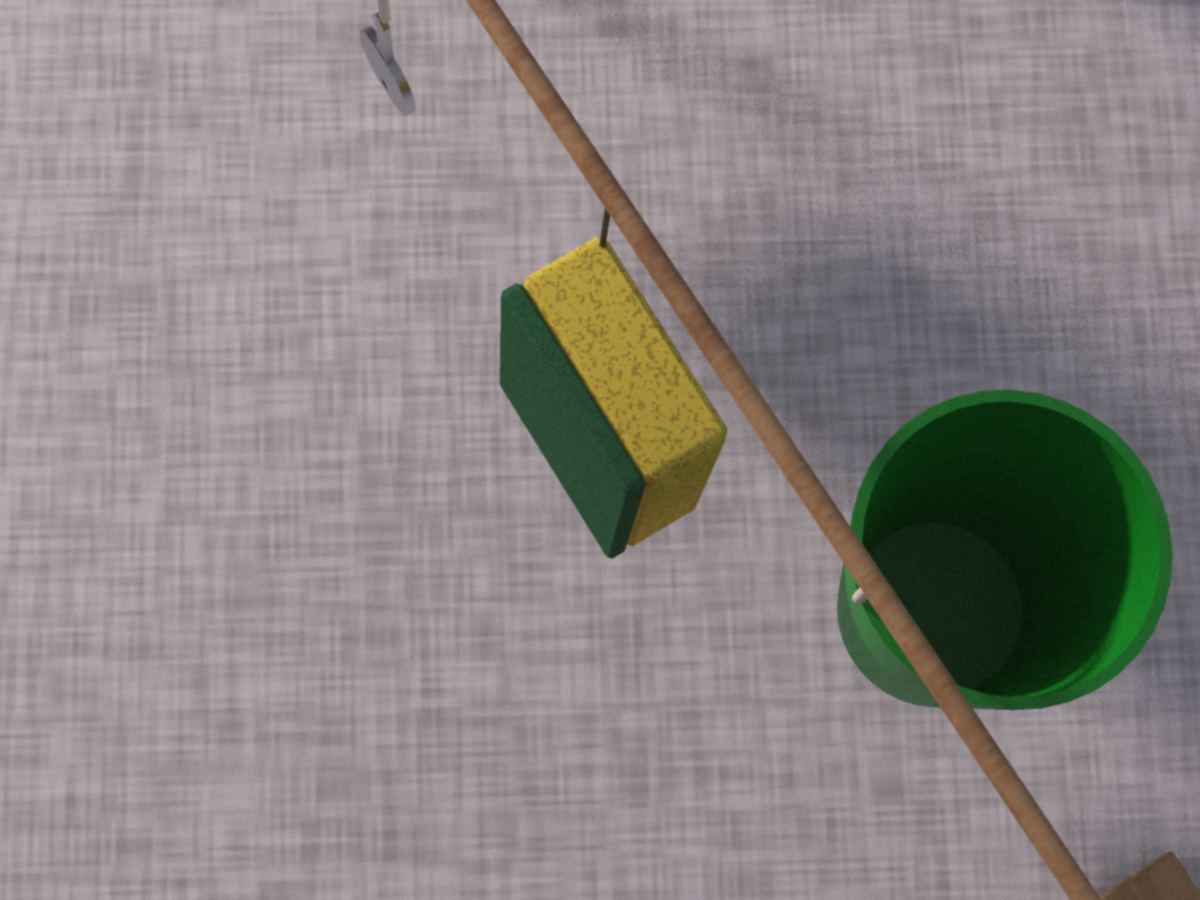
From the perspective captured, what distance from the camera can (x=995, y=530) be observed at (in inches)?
25.29

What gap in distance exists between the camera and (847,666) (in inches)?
29.50

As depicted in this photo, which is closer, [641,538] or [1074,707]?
[641,538]

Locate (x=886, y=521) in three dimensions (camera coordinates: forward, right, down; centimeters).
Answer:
(63.2, 7.8, 1.9)

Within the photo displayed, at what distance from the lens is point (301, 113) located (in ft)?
2.565

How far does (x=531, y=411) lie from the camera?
64.3cm

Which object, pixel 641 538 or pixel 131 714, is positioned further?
pixel 131 714

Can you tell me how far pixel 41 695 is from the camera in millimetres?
736

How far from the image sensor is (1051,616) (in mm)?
624

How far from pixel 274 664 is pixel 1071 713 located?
25.6 cm

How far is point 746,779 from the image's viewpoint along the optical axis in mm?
740

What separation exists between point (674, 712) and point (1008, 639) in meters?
0.136

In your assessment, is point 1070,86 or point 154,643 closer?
point 154,643

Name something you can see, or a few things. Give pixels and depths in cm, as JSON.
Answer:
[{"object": "cup", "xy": [1009, 551], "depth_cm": 64.5}]

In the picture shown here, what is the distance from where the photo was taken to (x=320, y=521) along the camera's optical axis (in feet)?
2.467

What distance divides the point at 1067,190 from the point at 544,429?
243mm

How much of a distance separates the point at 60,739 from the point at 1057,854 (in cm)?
34.7

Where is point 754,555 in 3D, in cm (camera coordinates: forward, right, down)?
(75.6, 5.0, 3.4)
